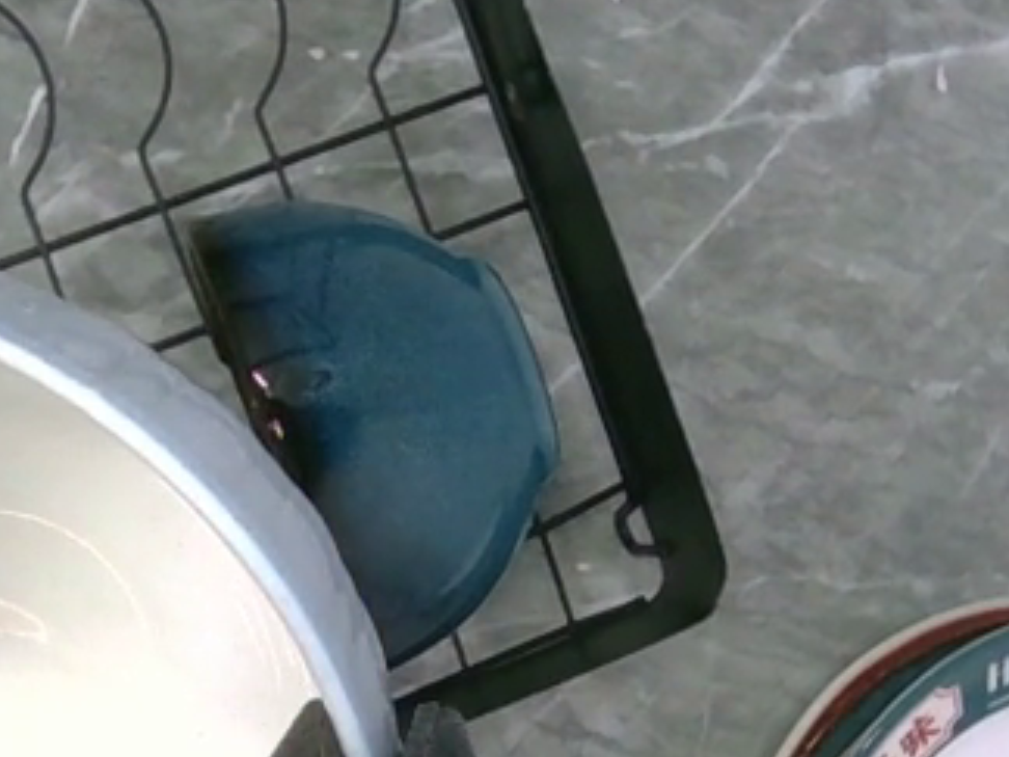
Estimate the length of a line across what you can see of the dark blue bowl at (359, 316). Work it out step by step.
True size ≈ 10.1 cm
Edges: (290, 202), (503, 569)
Size in pixels = √((503 − 290)² + (569 − 202)²) = 424 px
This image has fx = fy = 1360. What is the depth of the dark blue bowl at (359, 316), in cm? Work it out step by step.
Depth = focal length × true size ÷ size in pixels = 1360 × 10.1 ÷ 424 = 32.4 cm
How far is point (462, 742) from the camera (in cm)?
12.6
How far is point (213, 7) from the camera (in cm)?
40.9
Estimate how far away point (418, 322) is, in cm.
30.4
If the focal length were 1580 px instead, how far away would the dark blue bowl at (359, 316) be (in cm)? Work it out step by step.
Depth = focal length × true size ÷ size in pixels = 1580 × 10.1 ÷ 424 = 37.6 cm
